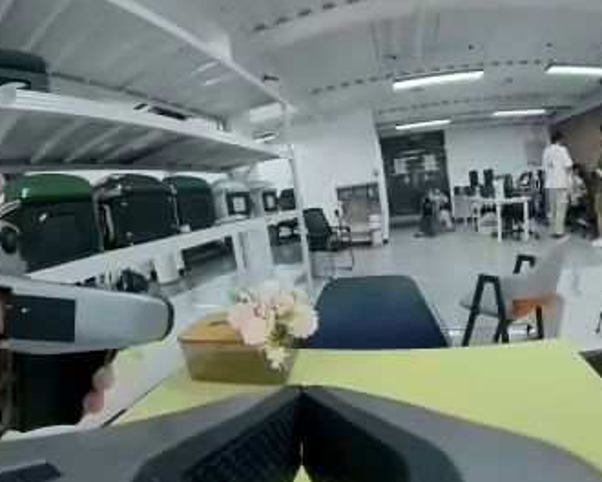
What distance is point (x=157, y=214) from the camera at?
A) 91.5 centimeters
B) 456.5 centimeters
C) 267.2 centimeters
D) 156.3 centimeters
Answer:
A) 91.5 centimeters
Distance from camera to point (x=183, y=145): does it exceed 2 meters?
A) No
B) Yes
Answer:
A) No
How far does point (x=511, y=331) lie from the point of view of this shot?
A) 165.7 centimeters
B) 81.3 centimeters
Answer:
A) 165.7 centimeters
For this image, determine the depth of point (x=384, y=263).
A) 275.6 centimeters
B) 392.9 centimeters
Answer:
B) 392.9 centimeters
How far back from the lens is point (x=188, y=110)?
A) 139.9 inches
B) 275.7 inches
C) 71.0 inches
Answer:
C) 71.0 inches
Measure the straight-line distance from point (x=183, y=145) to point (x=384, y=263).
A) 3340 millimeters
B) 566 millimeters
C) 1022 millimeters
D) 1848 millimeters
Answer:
A) 3340 millimeters
